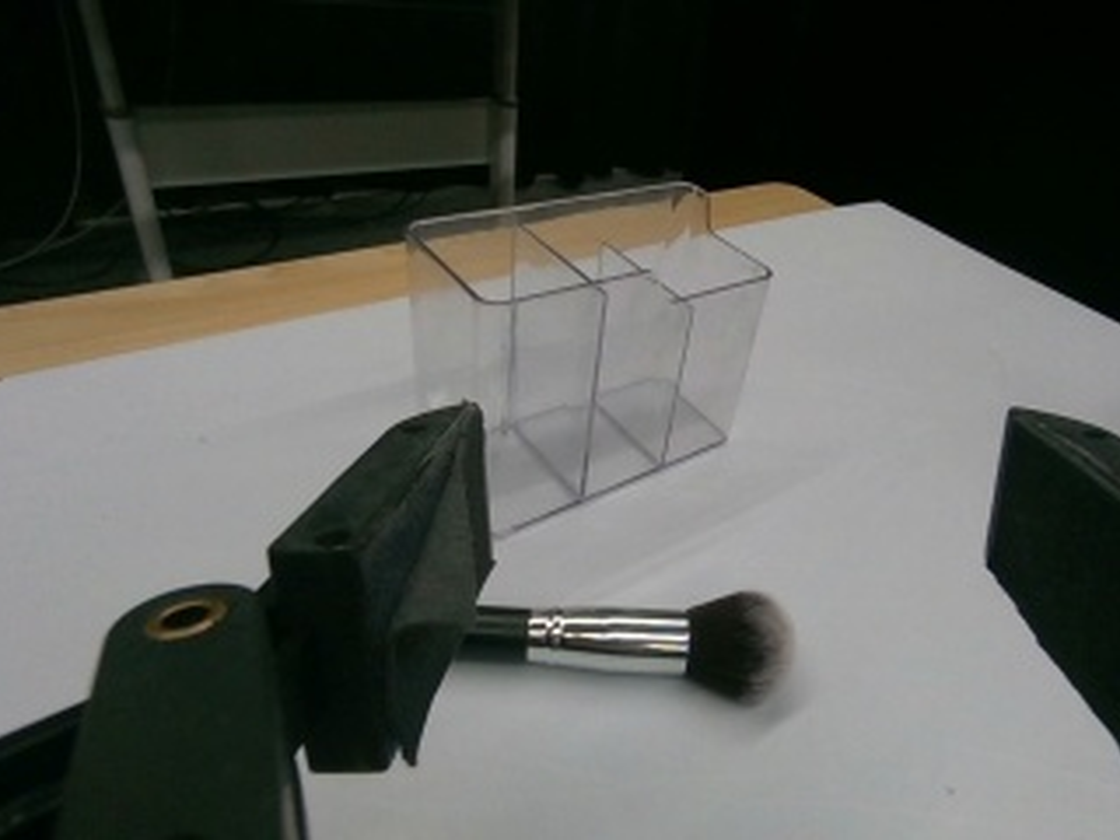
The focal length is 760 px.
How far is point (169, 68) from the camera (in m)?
1.304
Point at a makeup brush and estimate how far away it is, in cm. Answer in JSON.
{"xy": [719, 642], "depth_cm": 24.1}
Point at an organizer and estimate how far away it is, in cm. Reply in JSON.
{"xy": [586, 295], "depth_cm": 24.2}
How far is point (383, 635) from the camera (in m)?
0.069
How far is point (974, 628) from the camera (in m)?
0.287
